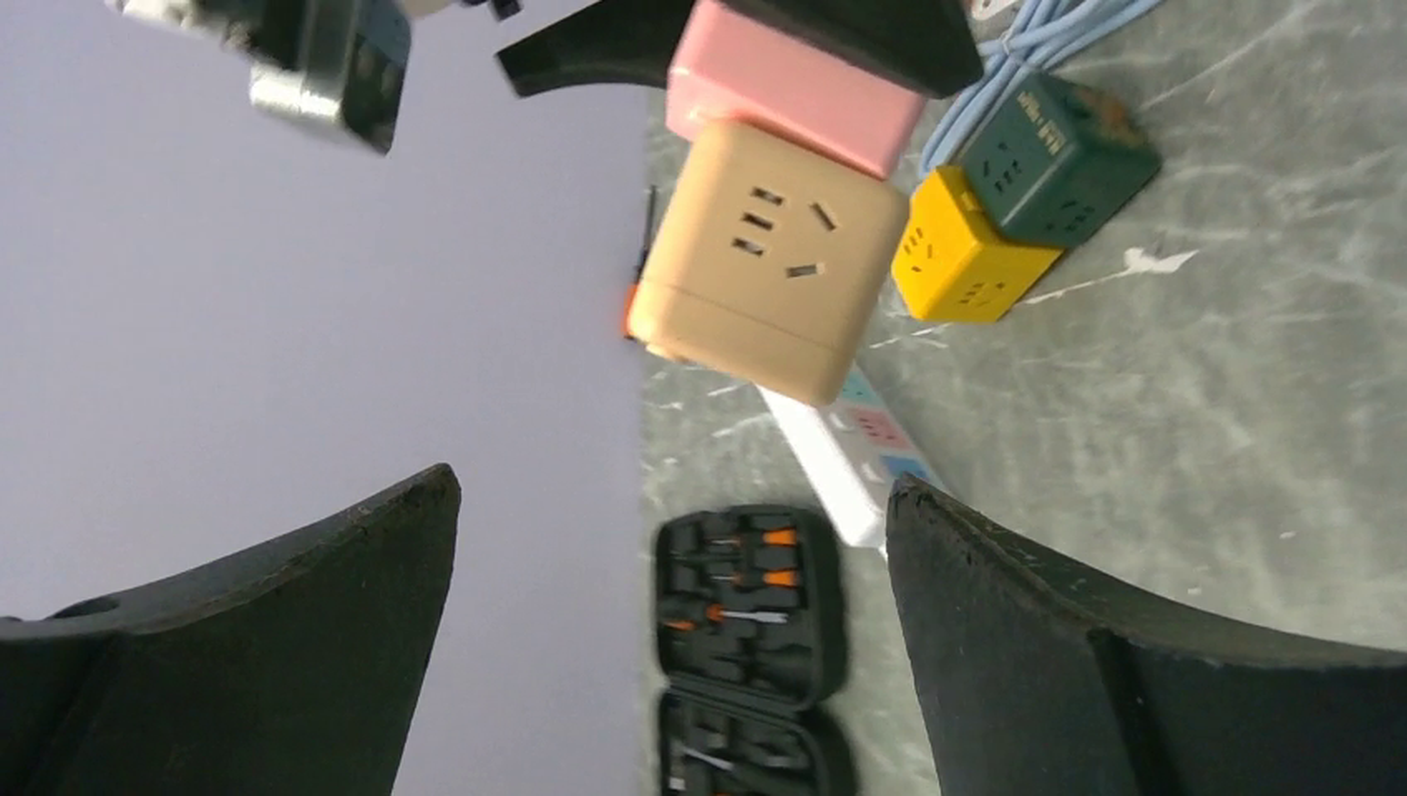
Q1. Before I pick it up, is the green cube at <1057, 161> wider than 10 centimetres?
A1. No.

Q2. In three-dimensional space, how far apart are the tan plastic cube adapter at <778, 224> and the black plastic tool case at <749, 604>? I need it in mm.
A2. 443 millimetres

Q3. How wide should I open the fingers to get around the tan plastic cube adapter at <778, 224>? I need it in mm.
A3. Somewhere near 57 millimetres.

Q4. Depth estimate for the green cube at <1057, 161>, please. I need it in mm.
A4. Close to 316 millimetres.

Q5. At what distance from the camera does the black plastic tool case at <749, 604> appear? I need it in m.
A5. About 0.565 metres.

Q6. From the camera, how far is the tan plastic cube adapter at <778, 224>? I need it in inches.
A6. About 6.8 inches.

